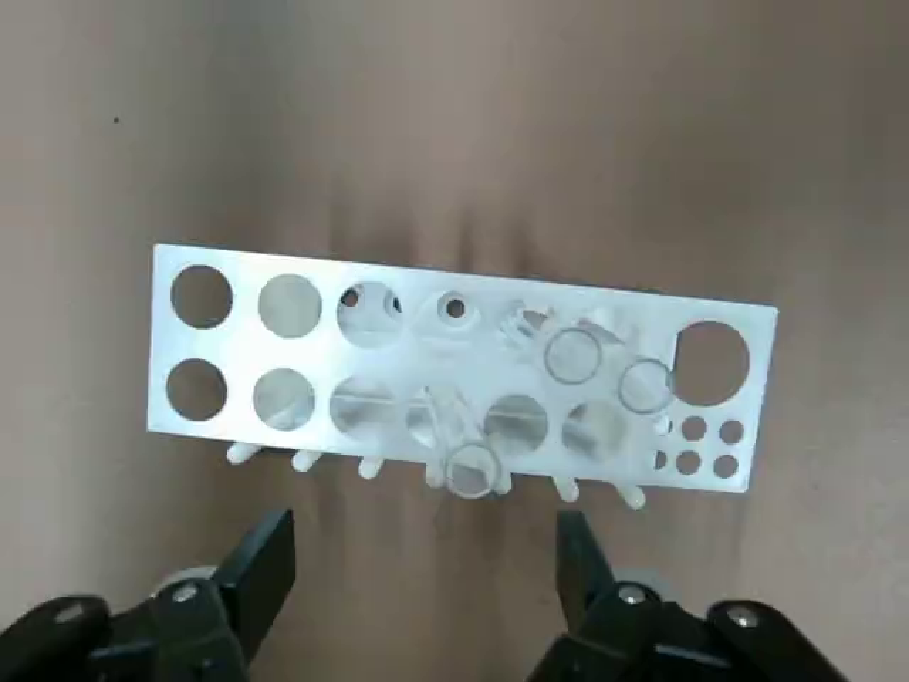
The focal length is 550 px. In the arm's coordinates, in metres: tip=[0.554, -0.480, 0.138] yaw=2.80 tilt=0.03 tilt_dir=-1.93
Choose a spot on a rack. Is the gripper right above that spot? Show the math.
Rack: at (213, 348)
Where the gripper would land: (436, 475)
Gap right in the picture ≈ -0.078 m
Gap up in the picture ≈ 0.047 m
Picture right, in the arm's axes = (cos(yaw), sin(yaw)) = (cos(2.80), sin(2.80)) = (-0.942, 0.335)
Picture up, in the arm's axes = (-sin(yaw), cos(yaw)) = (-0.335, -0.942)
Move = gap right × picture right + gap up × picture up = -0.078 × (-0.942, 0.335) + 0.047 × (-0.335, -0.942) = (0.058, -0.070) m
New position = tip + move = (0.554, -0.480) + (0.058, -0.070) = (0.612, -0.550) m
Length of the move = √(0.058² + (-0.070)²) = 0.091 m
Lined up (within 0.02 m)? 0.091 ≥ 0.02, so no
